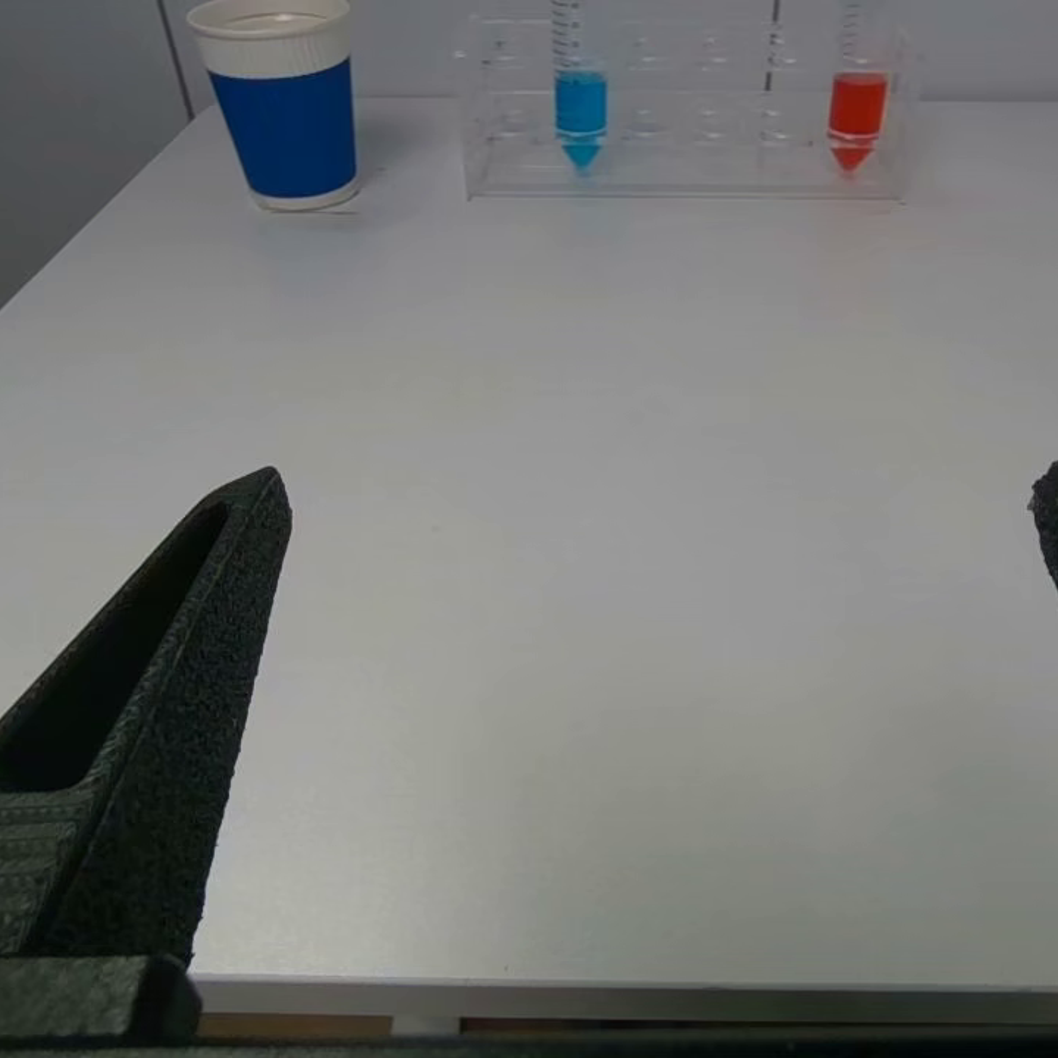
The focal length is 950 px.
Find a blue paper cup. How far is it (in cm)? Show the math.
Pixel: (297, 137)
Edge pixels: (221, 107), (352, 100)
Apparent size = √((352 - 221)² + (107 - 100)²) = 131 px
Physical size ≈ 6.4 cm
Depth = focal length × physical size / apparent size = 950 × 6.4 / 131 = 46.4 cm
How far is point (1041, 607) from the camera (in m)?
0.287
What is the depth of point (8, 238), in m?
0.768
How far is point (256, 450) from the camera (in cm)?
34.8
